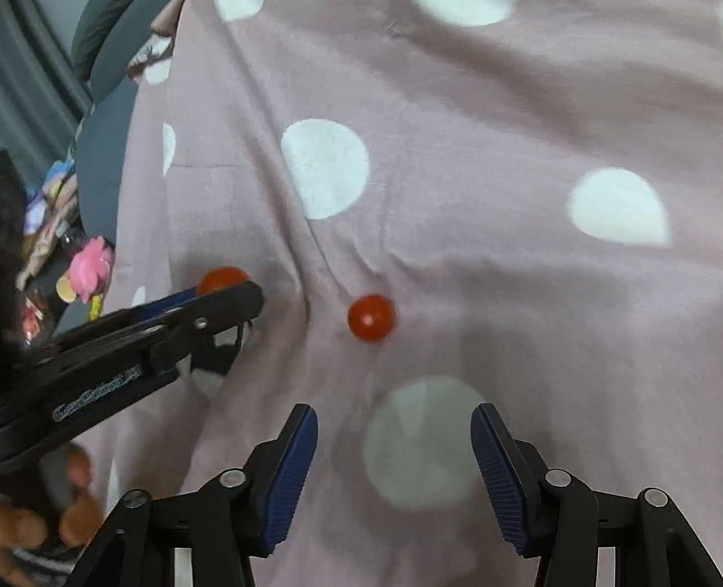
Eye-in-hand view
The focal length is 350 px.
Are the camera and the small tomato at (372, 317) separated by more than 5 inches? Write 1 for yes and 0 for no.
1
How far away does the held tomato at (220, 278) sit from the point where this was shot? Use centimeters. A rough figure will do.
17 centimeters
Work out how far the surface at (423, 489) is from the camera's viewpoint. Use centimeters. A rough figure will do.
15 centimeters
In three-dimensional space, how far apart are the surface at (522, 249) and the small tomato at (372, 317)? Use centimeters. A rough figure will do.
10 centimeters
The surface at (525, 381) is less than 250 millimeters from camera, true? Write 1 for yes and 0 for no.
1
